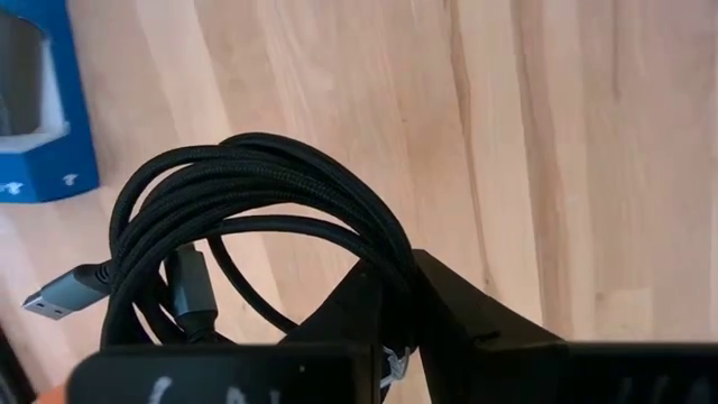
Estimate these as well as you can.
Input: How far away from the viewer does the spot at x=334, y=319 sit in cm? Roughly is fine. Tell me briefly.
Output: Roughly 6 cm from the viewpoint.
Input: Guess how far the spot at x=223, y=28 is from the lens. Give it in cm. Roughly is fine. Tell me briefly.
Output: Looks like 28 cm.
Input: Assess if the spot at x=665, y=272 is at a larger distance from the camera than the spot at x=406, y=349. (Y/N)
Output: Y.
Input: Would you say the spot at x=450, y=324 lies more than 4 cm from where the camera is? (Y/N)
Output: Y.
